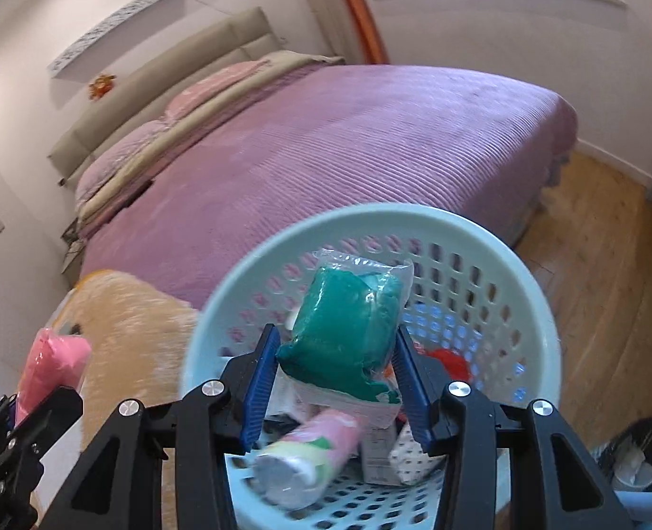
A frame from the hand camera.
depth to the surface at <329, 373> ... 98 mm
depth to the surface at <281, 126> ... 959 mm
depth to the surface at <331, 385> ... 99 mm
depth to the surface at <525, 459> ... 51 mm
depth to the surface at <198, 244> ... 649 mm
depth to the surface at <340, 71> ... 1246 mm
